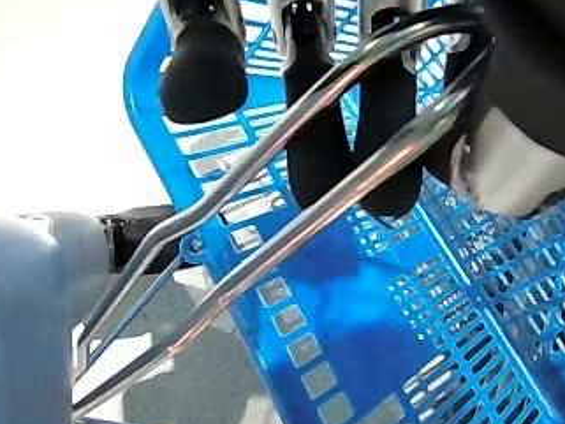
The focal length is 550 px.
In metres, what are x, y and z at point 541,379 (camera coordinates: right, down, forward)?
(0.191, 0.123, 0.414)

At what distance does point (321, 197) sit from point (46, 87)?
2.358 ft

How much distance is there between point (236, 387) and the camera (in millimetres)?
704

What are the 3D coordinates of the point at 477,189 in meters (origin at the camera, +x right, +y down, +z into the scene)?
(0.037, -0.004, 0.104)

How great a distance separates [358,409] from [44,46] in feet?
2.17

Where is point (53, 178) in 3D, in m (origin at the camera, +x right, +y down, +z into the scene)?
(-0.305, -0.046, 0.746)

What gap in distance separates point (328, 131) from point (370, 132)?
1.1 centimetres

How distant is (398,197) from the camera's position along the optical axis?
0.13 meters

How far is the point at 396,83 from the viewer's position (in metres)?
0.12

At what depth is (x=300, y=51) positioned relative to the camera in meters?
0.14

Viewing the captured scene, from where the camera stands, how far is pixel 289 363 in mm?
269

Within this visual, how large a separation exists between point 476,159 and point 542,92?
0.096 feet

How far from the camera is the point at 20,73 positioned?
742mm

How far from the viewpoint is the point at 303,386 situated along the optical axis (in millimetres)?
273

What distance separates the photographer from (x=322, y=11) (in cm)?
13.7

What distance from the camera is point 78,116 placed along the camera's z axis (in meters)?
0.75
